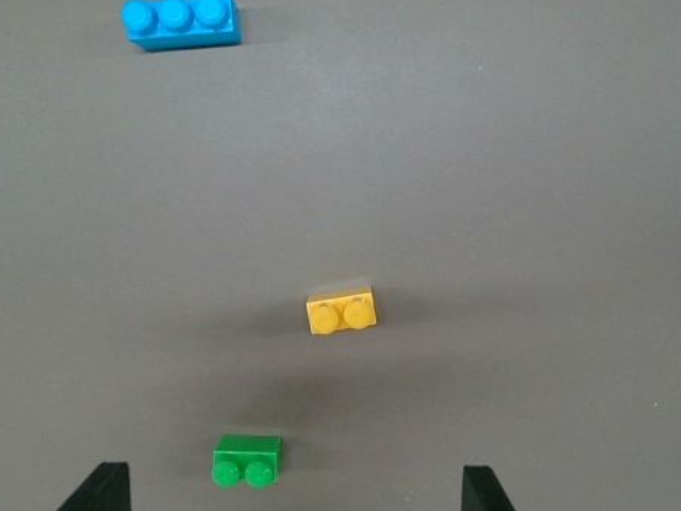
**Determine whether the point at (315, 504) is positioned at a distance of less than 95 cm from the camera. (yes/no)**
Yes.

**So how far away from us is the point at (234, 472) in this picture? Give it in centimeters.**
Its depth is about 53.3 cm.

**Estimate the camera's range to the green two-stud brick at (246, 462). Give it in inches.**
It's 21.3 in away.

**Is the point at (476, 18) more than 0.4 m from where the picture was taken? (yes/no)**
Yes.

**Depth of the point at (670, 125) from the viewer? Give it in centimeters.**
I'd say 54.0 cm.

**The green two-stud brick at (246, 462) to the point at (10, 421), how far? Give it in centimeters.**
Looks like 25.7 cm.

